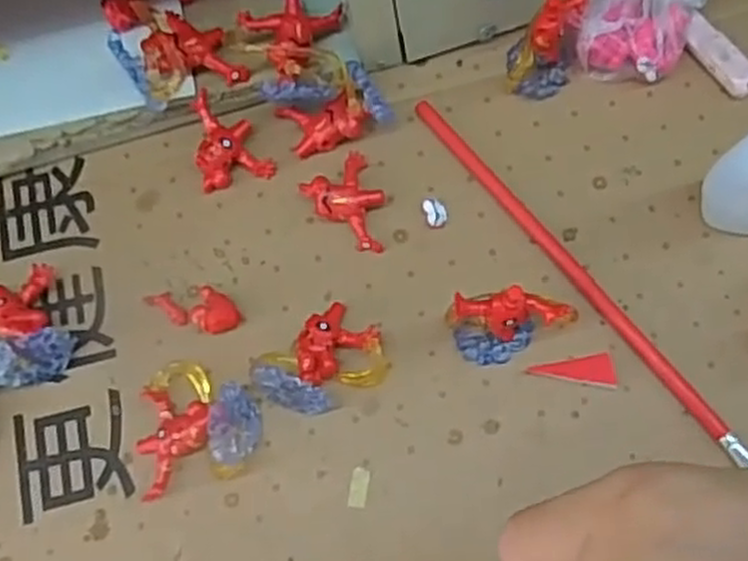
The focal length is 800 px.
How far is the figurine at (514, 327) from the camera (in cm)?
34.3
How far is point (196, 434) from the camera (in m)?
0.328
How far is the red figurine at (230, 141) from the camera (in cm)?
38.1
